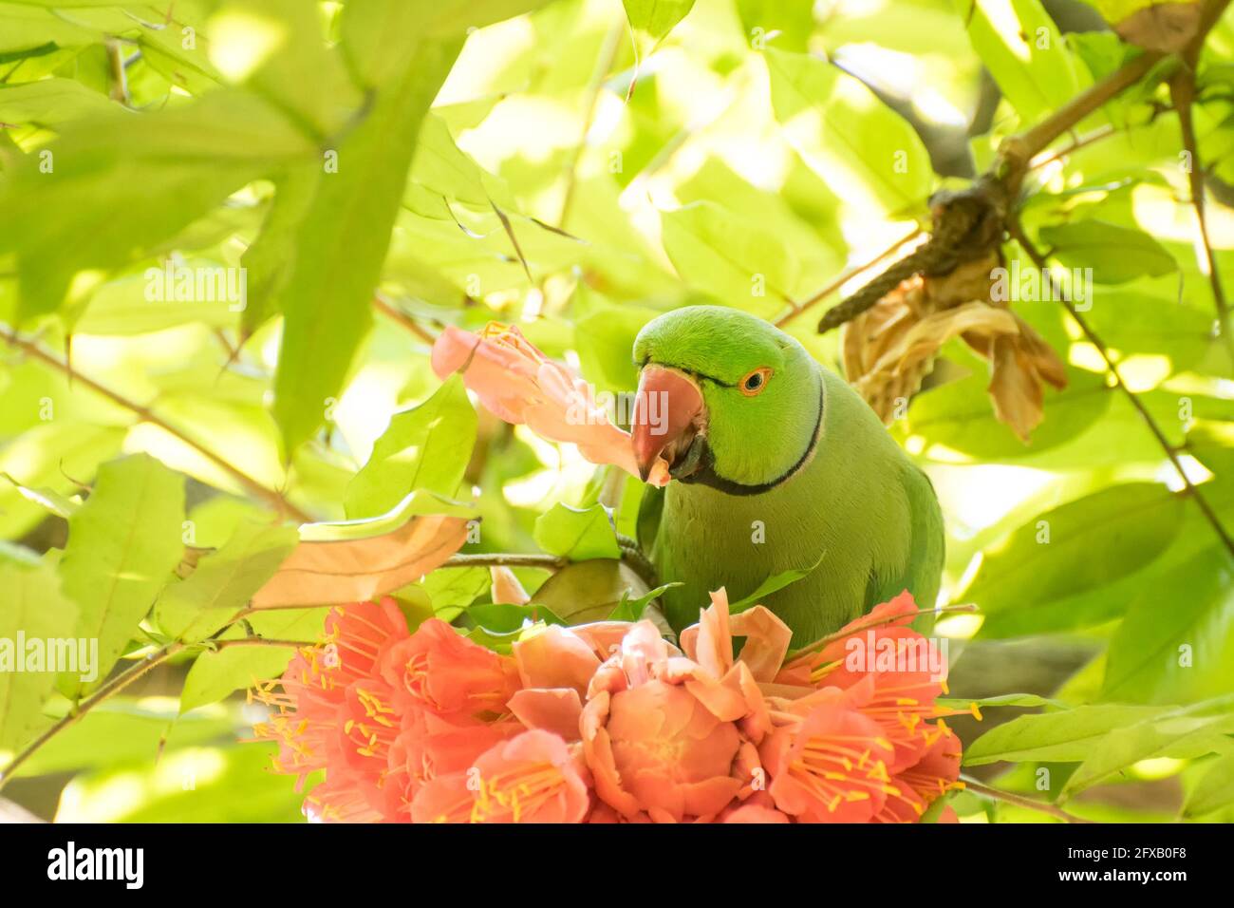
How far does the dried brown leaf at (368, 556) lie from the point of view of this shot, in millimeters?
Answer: 427 millimeters
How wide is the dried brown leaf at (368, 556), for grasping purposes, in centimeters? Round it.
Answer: 2 centimeters
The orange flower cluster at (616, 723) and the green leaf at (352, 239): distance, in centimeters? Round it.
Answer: 15 centimeters
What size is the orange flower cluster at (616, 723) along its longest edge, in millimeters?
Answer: 179 millimeters
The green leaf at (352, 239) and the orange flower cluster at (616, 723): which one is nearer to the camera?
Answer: the green leaf
